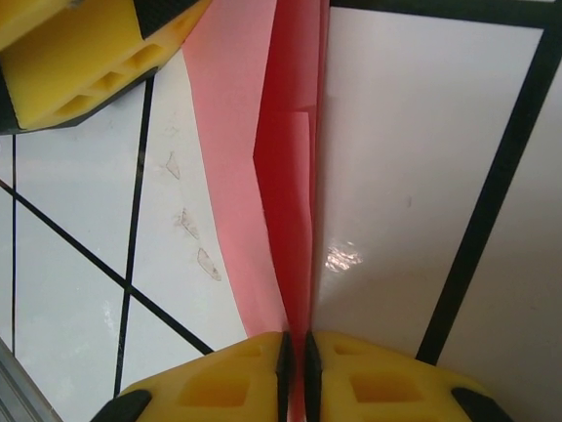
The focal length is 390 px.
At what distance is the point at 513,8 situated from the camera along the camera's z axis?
0.060 meters

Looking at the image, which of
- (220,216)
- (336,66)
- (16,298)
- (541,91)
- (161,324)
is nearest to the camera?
(541,91)

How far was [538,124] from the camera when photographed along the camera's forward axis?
60 mm

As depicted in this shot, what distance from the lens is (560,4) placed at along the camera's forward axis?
0.186 feet

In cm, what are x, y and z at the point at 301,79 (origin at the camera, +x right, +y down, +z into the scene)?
(0.4, -2.8, 8.1)

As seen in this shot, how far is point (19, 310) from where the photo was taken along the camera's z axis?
0.211m

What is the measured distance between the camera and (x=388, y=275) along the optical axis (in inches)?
3.13

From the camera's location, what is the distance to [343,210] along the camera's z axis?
3.30 inches

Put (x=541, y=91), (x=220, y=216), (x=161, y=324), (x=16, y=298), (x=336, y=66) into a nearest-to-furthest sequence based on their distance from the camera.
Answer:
(x=541, y=91) < (x=336, y=66) < (x=220, y=216) < (x=161, y=324) < (x=16, y=298)

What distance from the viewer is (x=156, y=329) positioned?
13.4 centimetres

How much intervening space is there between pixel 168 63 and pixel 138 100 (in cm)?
1.9

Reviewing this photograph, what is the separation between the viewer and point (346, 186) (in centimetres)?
8.2

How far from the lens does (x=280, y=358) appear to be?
77 millimetres

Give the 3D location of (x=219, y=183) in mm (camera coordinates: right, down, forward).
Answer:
(-16, -7, 100)

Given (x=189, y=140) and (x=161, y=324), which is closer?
(x=189, y=140)

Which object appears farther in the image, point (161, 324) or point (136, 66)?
point (161, 324)

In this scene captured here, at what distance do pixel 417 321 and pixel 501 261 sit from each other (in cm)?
2.1

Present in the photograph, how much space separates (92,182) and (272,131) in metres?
0.091

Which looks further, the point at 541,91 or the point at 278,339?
the point at 278,339

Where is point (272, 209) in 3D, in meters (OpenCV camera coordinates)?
(-0.002, 0.000, 0.090)

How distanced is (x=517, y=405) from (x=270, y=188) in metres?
0.064

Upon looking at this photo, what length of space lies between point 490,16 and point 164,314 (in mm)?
120
